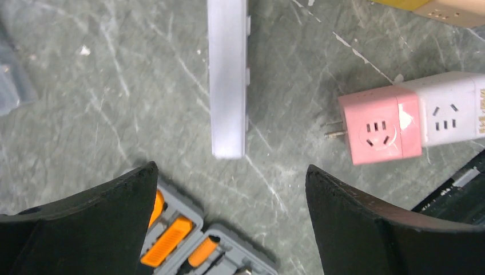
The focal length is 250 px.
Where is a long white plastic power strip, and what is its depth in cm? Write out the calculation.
Pixel: (227, 17)
Edges: (209, 79), (249, 79)
Size in pixels = 249 − 209 = 40 px
Real size ≈ 3.3 cm
Depth = focal length × real size ÷ size in pixels = 250 × 3.3 ÷ 40 = 20.6 cm
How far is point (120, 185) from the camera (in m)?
0.104
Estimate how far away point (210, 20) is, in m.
0.191
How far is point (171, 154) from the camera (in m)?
0.316
